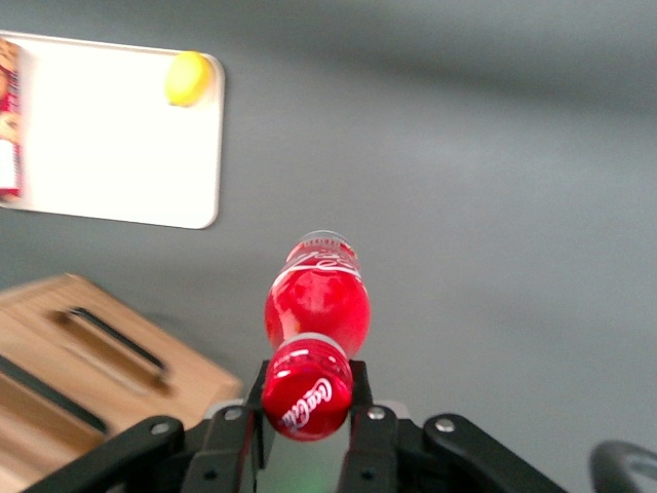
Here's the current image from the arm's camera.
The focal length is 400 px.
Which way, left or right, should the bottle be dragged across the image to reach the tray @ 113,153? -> left
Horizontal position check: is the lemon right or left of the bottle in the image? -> left
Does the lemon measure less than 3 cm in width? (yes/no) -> no
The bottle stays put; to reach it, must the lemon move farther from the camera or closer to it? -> closer
